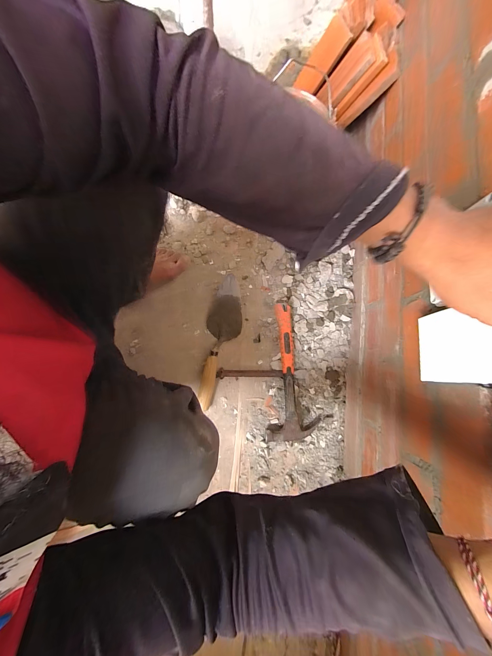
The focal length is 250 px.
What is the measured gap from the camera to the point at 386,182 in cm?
16.2

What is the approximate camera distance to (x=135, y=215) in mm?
288

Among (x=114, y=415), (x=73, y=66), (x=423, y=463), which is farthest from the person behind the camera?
(x=423, y=463)

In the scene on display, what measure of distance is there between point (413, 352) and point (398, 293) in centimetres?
11.7

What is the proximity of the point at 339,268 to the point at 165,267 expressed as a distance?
44.1 cm

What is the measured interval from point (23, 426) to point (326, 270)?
62.6 cm

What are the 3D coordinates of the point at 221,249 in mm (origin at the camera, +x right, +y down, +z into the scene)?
(-65, -210, 672)

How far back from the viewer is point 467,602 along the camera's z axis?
152mm

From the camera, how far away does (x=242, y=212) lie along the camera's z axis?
21.2cm

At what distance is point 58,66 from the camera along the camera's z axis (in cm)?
13.9

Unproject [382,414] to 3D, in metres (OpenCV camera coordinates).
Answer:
(0.254, 0.161, 0.468)

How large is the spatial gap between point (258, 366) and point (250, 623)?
0.432 m

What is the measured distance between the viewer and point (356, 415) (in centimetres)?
55.2

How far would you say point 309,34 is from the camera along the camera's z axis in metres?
0.829

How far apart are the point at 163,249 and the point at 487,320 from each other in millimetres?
641

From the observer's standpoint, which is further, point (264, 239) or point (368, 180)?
point (264, 239)

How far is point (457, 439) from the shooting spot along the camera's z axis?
30.6 cm

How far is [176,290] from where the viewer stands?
640mm

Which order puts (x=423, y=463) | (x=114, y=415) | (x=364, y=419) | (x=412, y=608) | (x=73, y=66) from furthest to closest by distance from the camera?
(x=364, y=419) > (x=423, y=463) > (x=114, y=415) > (x=412, y=608) > (x=73, y=66)

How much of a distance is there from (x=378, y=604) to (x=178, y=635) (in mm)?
148

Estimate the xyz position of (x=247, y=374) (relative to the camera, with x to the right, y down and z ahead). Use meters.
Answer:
(0.004, 0.110, 0.595)

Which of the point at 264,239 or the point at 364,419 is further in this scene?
the point at 264,239

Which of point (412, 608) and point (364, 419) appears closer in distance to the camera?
point (412, 608)
